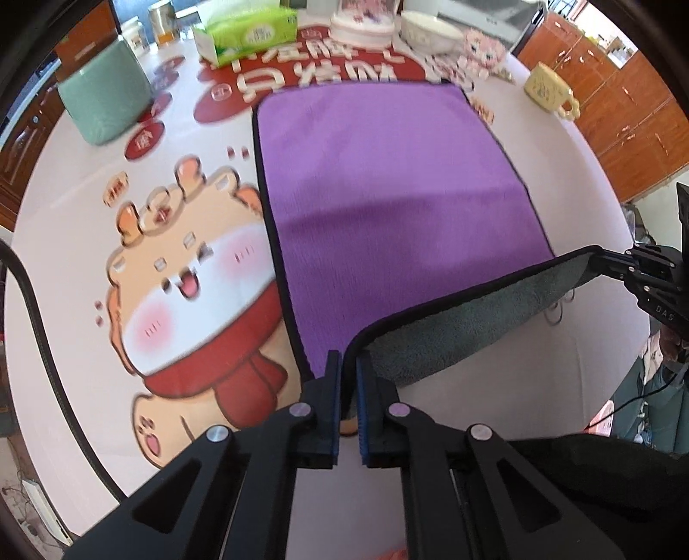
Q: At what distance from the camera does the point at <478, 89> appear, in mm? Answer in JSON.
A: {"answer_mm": 294}
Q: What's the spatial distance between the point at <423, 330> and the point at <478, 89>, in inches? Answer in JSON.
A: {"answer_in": 16.6}
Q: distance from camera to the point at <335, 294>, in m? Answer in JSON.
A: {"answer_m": 0.189}
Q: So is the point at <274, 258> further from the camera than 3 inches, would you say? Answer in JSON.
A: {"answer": true}
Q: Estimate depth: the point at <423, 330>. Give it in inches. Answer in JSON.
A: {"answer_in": 5.4}
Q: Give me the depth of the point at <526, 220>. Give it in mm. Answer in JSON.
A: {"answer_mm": 235}
